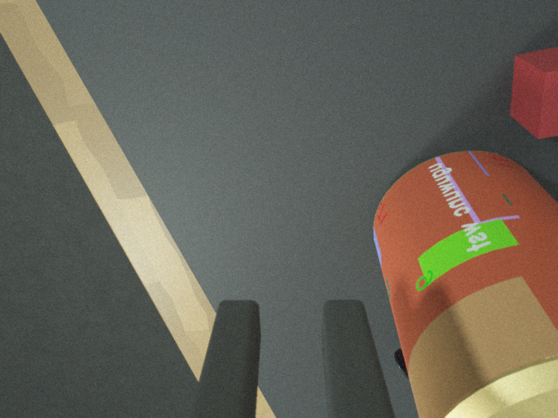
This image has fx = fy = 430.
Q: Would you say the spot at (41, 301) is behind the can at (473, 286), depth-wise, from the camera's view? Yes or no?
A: Yes.
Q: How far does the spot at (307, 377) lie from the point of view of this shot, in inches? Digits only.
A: 10.6
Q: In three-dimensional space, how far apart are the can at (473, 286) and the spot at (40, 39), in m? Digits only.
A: 0.176
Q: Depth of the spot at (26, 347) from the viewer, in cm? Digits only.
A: 162.6
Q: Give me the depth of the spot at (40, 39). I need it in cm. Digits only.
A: 16.5
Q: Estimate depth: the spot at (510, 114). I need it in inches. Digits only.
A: 6.8
